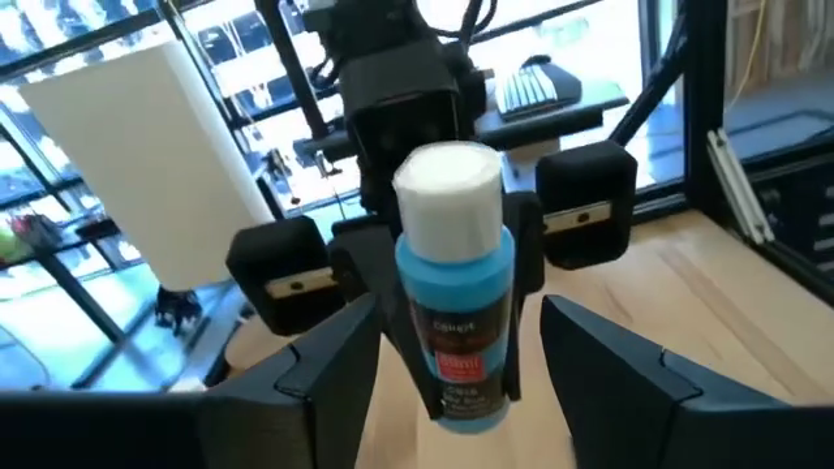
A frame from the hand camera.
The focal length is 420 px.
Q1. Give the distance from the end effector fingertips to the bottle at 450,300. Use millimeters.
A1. ~5 mm

